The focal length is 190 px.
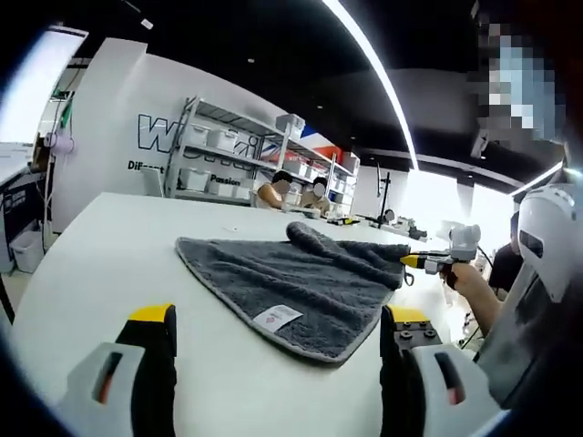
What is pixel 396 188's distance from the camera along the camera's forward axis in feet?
18.414

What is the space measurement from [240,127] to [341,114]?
2102 millimetres

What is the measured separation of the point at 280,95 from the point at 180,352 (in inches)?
142.84

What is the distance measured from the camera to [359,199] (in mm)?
5825

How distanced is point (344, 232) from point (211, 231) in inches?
30.94

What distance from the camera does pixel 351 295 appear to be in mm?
266

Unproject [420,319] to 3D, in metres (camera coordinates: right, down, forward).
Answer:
(0.077, 0.057, 0.080)

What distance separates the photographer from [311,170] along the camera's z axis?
3499 mm

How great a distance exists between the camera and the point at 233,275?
25.7 centimetres

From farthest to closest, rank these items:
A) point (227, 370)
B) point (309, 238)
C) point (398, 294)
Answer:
point (309, 238) → point (398, 294) → point (227, 370)

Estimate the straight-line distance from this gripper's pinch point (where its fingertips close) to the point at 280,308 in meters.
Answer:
0.093

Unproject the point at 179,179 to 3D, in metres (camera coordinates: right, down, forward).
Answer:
(-1.310, -0.494, 2.077)

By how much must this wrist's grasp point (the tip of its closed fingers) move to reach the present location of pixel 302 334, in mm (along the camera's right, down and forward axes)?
(18, 61, 39)

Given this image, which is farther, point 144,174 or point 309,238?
point 144,174

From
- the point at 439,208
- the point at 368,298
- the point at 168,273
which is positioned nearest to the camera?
the point at 168,273

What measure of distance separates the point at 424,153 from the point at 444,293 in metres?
5.666

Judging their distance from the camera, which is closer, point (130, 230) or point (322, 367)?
point (322, 367)

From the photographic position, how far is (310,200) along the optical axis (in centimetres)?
280.0

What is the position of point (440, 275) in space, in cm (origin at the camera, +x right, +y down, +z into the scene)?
(34.3, 12.4, 31.4)

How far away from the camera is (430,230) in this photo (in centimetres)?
474.6

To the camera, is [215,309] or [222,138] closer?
[215,309]

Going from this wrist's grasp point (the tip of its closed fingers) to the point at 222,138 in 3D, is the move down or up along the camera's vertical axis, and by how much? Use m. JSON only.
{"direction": "up", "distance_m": 0.982}

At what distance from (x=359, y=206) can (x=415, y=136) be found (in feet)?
9.456

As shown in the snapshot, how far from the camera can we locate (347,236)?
0.941m

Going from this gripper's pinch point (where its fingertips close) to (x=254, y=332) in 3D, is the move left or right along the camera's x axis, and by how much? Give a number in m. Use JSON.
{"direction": "left", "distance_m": 0.029}

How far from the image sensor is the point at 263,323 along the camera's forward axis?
0.555 ft

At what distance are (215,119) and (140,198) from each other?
2150 mm
